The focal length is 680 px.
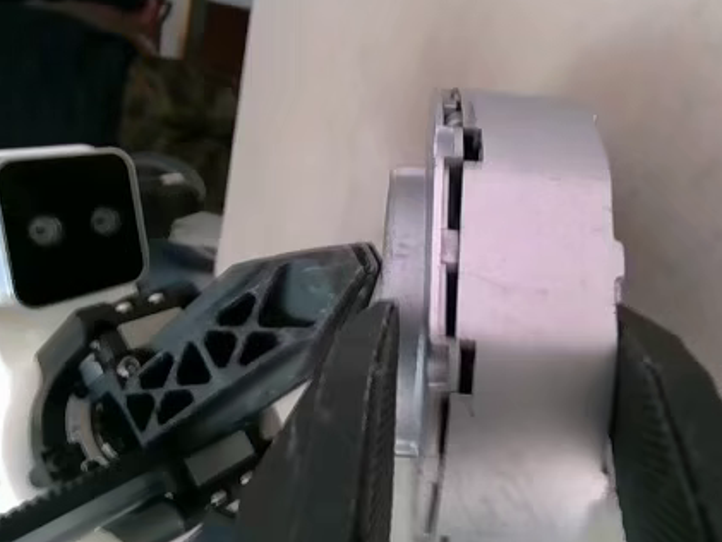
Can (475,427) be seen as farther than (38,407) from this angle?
No

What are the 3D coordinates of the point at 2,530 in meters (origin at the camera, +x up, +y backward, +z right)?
(-0.047, -0.133, -0.065)

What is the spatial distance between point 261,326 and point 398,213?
0.042 metres

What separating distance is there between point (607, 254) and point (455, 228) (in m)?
0.020

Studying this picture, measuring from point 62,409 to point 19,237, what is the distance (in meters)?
0.045

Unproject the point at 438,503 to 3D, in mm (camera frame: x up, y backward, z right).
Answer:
(-31, -92, 11)

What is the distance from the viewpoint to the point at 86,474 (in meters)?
0.145

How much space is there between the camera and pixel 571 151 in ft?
0.304

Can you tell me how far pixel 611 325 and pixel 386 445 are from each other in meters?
0.032

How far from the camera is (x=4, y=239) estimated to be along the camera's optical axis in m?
0.174

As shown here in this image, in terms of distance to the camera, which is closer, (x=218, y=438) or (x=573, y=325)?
(x=573, y=325)

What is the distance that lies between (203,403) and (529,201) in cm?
8.4

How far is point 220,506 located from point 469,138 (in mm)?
107

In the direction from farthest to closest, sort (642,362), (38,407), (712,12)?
(38,407), (712,12), (642,362)

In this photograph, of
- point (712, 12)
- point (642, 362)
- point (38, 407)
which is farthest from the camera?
point (38, 407)

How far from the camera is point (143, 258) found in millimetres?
197

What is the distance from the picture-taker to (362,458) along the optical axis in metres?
0.068

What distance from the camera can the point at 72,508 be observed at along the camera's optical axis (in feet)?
0.456

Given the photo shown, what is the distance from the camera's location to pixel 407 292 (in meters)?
0.099

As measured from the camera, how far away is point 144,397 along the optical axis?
15.2 cm

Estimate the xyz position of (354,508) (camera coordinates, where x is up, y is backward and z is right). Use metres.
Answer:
(-0.022, -0.064, 0.000)

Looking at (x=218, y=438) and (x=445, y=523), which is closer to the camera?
(x=445, y=523)

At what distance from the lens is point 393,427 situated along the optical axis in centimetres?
8.4
